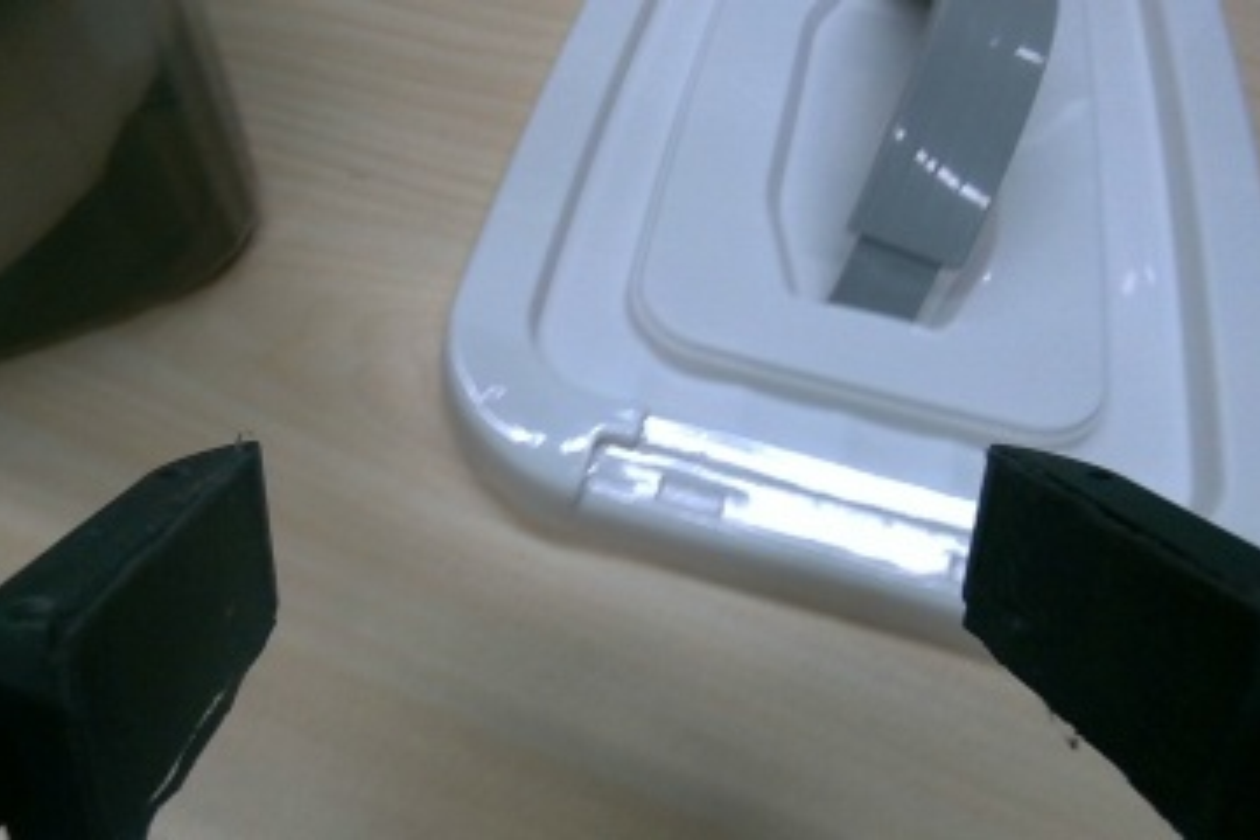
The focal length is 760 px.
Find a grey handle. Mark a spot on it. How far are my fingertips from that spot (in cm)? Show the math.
Where the fingertips would meet: pixel (611, 478), depth ≈ 11.2 cm
Grey handle: pixel (953, 134), depth ≈ 14.9 cm
Ahead = object depth − fingertip depth = 14.9 − 11.2 = 3.7 cm
Right of the fingertips ≈ 7.1 cm
Down from the fingertips ≈ -6.5 cm
Total distance = √(ahead² + right² + down²) = √(3.7² + 7.1² + (-6.5)²) = 10.3 cm
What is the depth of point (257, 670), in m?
0.14
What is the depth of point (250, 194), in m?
0.19
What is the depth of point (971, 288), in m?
0.17
